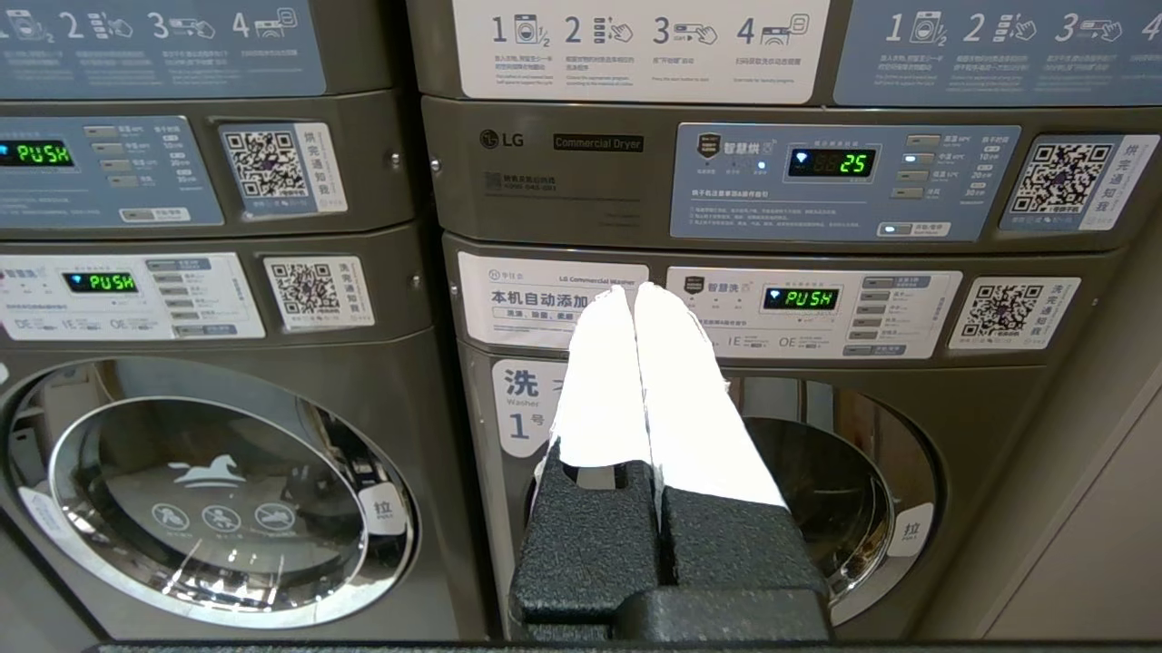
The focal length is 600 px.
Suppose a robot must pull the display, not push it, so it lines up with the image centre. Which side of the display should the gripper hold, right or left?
left

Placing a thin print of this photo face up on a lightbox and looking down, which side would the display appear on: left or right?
right

